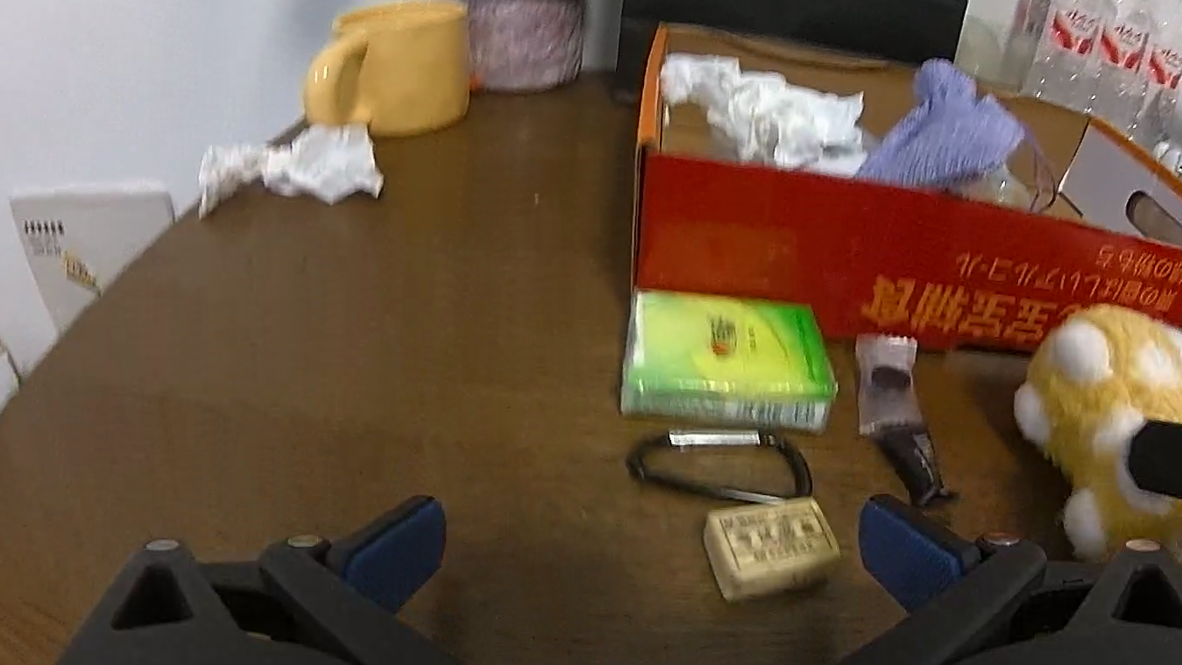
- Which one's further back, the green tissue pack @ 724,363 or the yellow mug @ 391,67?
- The yellow mug is the farther one.
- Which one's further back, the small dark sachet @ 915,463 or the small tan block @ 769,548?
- The small dark sachet is the farther one.
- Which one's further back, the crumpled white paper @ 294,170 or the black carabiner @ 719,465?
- The crumpled white paper is the farther one.
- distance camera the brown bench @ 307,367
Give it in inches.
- Roughly 8.5 inches.
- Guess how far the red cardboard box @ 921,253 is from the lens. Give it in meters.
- Somewhere near 0.220 meters.
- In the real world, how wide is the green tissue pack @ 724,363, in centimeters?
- The green tissue pack @ 724,363: about 6.7 centimeters.
